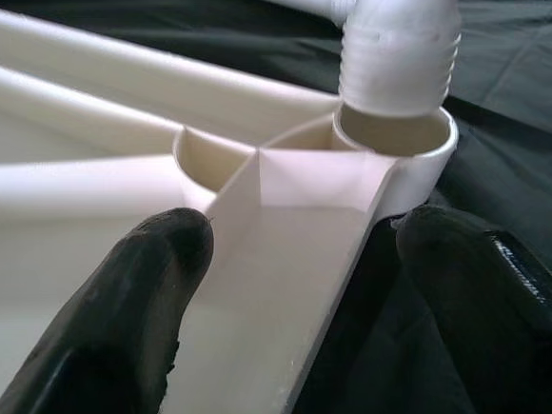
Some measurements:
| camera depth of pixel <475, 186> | 23.3 cm. |
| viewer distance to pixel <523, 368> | 6.1 cm. |
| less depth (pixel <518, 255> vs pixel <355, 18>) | Pixel <518, 255>. |
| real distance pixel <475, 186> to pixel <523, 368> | 19.4 cm. |
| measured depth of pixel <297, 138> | 21.1 cm. |
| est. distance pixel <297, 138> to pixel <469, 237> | 14.5 cm. |
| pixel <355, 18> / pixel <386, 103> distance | 4.4 cm. |
